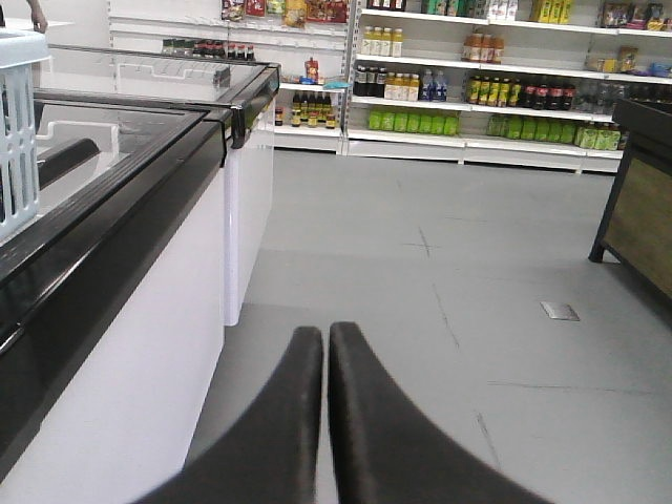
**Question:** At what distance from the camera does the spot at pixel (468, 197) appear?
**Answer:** 127.6in

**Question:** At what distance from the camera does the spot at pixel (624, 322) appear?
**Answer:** 78.8in

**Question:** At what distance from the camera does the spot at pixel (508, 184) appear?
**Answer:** 140.7in

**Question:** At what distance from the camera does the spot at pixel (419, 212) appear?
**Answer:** 115.5in

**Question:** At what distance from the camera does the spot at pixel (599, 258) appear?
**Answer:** 97.9in

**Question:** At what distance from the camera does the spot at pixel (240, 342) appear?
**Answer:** 66.5in

